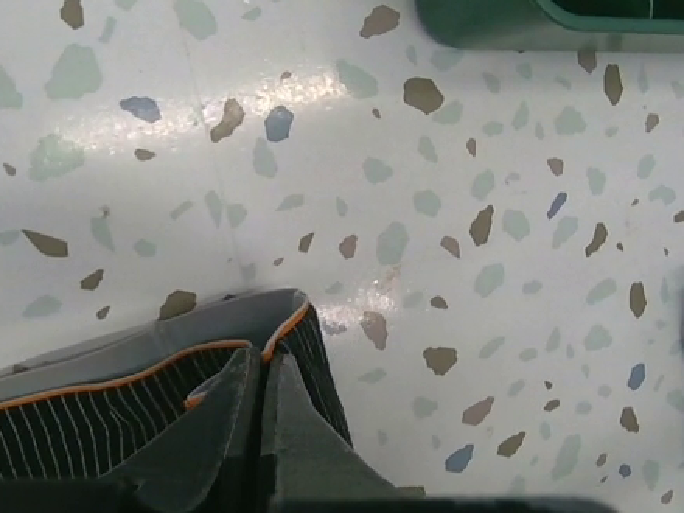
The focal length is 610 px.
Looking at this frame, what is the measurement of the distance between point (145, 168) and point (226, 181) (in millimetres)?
34

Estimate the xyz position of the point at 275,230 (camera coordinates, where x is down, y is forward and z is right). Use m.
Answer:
(-0.011, 0.265, -0.029)

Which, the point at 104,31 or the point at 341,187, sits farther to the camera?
the point at 341,187

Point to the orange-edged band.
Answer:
[25,425]

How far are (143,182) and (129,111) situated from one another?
2.9cm

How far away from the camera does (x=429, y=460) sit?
1.019 ft

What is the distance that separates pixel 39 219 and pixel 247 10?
0.392ft

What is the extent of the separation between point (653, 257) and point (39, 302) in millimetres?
320

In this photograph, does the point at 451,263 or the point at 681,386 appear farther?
the point at 681,386

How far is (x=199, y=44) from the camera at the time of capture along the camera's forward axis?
0.798 ft

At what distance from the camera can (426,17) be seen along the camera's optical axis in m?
0.274

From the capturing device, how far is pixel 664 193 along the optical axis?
350 mm

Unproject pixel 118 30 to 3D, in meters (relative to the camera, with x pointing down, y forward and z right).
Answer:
(-0.088, 0.231, -0.087)

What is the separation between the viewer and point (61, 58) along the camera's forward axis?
0.734ft

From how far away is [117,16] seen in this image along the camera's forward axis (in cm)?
23.0

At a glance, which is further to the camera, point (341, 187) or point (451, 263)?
point (451, 263)

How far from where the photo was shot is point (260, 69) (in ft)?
0.833

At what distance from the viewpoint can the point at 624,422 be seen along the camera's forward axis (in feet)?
1.179
